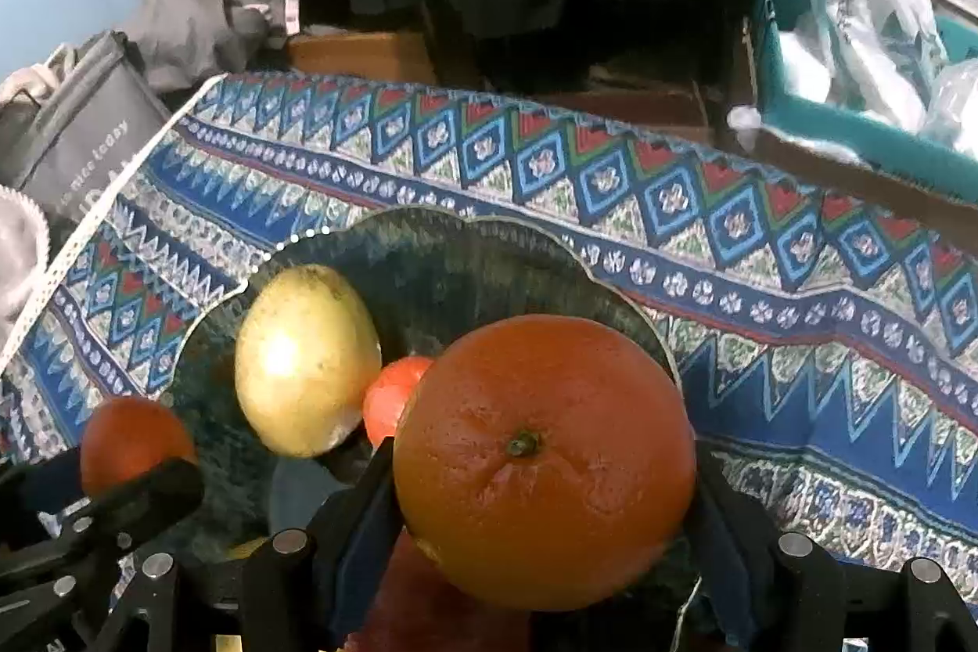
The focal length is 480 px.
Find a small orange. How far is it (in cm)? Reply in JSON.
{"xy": [386, 398], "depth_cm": 17.3}
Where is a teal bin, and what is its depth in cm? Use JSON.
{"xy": [907, 157], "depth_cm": 27.7}
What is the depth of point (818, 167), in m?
0.326
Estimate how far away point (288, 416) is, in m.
0.166
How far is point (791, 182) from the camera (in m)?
0.220
